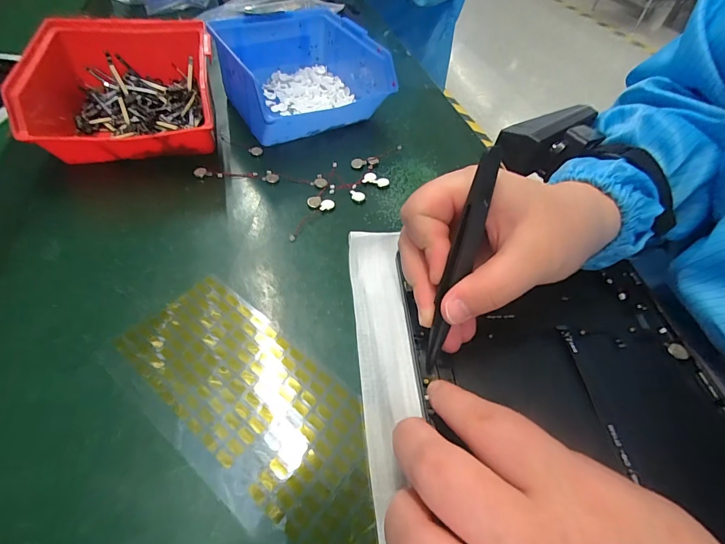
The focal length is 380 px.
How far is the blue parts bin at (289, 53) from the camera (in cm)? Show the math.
Edge pixels: (227, 97), (391, 54)
Actual span parallel to the image plane: about 15.2 cm
Span in the image = sqrt((391 - 227)^2 + (97 - 54)^2) = 170 px
Distance from the camera = focal length * actual span / span in the image = 380 * 15.2 / 170 = 34.0 cm
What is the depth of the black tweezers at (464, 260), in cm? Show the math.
Edge pixels: (500, 151), (426, 370)
Actual span parallel to the image plane: about 11.4 cm
Span in the image = sqrt((500 - 426)^2 + (370 - 151)^2) = 231 px
Distance from the camera = focal length * actual span / span in the image = 380 * 11.4 / 231 = 18.8 cm
